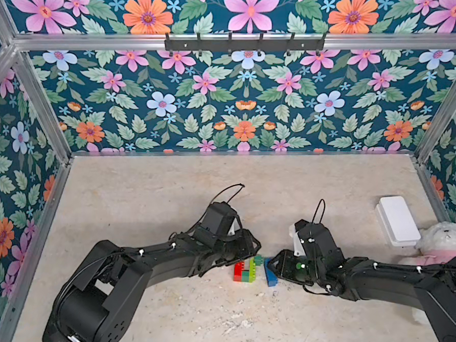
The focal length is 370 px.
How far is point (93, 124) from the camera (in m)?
1.172
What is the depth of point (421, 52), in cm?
99.4
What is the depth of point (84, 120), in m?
1.164
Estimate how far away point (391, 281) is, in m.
0.583
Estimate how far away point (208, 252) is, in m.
0.728
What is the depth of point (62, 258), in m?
0.991
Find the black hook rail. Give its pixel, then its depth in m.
(170, 45), 0.929 m
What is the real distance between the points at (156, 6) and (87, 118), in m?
0.427
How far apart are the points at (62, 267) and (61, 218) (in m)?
0.167
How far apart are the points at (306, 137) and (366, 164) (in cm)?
20.9
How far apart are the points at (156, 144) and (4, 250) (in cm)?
53.4
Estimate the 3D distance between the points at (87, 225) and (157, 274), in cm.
55.4
